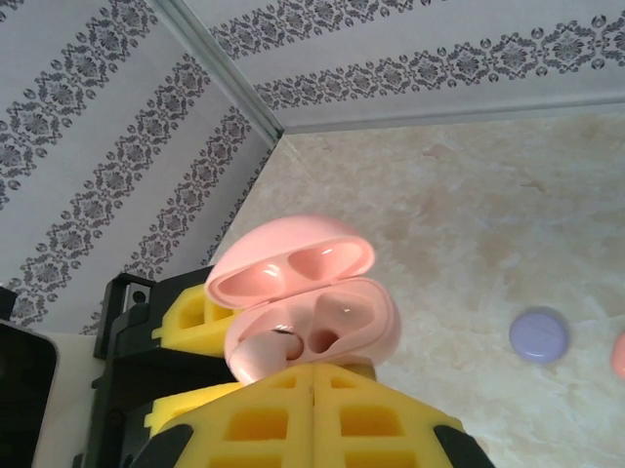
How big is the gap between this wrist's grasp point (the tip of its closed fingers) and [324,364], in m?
0.008

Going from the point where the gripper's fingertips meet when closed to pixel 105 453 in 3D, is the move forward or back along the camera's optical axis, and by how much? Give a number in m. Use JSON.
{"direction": "forward", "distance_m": 0.023}

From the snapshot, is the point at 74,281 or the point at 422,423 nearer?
the point at 422,423

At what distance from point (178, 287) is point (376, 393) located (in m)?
0.09

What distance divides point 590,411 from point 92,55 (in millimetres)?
781

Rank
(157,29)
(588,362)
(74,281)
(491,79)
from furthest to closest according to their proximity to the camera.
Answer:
1. (157,29)
2. (74,281)
3. (491,79)
4. (588,362)

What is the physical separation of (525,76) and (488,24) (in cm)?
9.1

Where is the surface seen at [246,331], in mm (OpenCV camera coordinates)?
(-19, 27, 109)

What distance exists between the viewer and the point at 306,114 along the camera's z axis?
2.624 feet

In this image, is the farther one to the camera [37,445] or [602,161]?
[602,161]

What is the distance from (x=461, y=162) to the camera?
1.780ft

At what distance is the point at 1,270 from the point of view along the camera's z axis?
546 mm

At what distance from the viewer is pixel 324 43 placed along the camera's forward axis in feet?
2.02

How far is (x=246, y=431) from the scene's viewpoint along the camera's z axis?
72 millimetres

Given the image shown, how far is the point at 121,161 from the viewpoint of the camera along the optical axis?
25.72 inches

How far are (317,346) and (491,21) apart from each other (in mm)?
524

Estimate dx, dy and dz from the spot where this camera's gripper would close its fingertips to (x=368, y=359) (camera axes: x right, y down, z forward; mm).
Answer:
(14, -4, 7)

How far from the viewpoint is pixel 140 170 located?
680 millimetres

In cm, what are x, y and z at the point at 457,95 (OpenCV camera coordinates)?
(22.3, -22.1, 58.9)

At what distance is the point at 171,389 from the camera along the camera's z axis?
14.2 centimetres

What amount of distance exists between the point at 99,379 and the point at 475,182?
495mm

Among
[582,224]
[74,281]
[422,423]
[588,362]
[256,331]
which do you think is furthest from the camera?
[74,281]

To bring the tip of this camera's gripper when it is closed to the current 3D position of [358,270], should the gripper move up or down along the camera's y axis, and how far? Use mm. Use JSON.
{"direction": "up", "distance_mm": 26}

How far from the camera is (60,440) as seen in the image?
4.77 inches

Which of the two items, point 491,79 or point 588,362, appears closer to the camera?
point 588,362

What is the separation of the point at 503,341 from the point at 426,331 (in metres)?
0.08

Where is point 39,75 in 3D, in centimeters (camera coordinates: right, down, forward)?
(-39.6, -23.6, 55.0)
